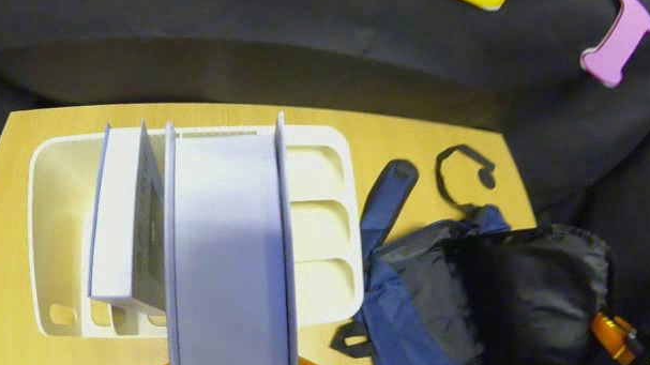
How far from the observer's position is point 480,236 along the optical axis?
19.63 inches

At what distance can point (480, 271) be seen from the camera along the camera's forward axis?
19.32 inches

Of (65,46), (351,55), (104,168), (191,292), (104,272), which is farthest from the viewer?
(351,55)

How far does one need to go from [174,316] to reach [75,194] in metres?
0.357

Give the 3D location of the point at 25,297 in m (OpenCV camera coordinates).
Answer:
(-0.392, 0.169, 0.301)

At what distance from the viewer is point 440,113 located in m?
0.719

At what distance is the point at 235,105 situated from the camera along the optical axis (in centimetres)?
58.3

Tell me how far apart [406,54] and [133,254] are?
52.8cm

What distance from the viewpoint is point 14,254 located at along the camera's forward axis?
12.64 inches

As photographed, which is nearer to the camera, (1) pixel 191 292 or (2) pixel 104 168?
(1) pixel 191 292

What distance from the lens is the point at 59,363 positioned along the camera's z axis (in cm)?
27.8

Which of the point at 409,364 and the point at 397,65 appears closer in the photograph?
the point at 409,364

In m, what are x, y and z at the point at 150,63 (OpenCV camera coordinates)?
(-0.251, -0.215, 0.446)

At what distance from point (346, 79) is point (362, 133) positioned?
5.32 inches

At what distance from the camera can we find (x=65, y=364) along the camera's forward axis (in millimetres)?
281

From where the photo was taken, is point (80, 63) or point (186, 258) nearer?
point (186, 258)

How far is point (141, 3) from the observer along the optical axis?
1.146ft

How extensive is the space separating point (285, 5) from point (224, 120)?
246mm

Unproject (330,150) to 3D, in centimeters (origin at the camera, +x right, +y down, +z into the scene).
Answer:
(0.7, -4.2, 39.1)

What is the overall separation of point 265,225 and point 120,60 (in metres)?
0.472

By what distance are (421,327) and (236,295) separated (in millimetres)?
474

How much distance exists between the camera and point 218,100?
561 millimetres

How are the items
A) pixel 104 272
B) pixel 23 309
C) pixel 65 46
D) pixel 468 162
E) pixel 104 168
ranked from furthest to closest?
pixel 468 162, pixel 65 46, pixel 23 309, pixel 104 168, pixel 104 272
